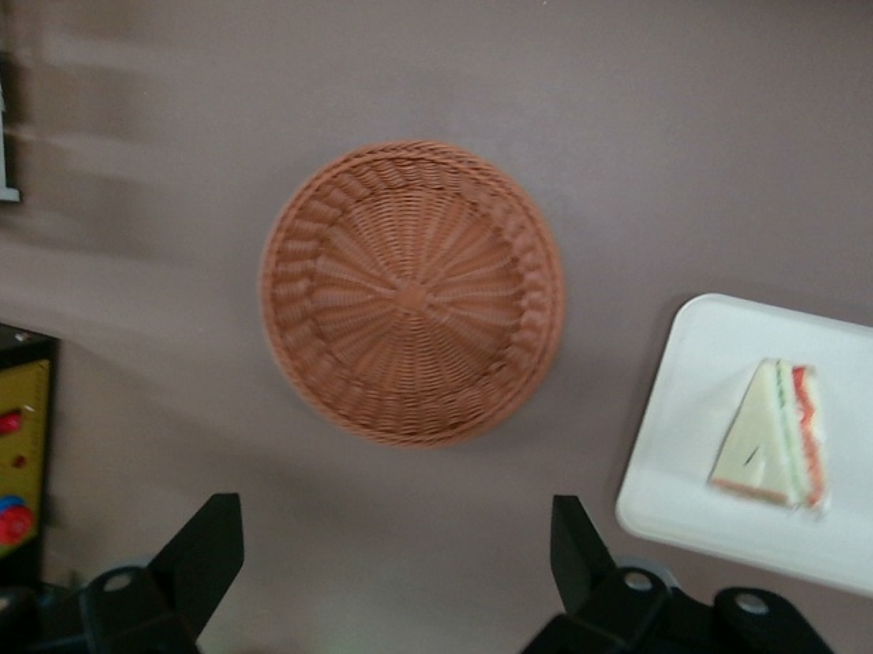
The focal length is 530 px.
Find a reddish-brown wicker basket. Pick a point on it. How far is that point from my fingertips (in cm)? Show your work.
Where the fingertips would meet: at (401, 503), depth ≈ 16.3 cm
Reddish-brown wicker basket: at (413, 282), depth ≈ 53.8 cm
Forward = object depth - fingertip depth = 53.8 - 16.3 = 37.5 cm
Right of the fingertips ≈ -1.5 cm
Down from the fingertips ≈ -10.5 cm
Total distance = √(forward² + right² + down²) = √(37.5² + (-1.5)² + (-10.5)²) = 39.0 cm
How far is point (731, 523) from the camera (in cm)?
55.6
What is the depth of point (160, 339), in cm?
60.0
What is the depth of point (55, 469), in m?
0.647
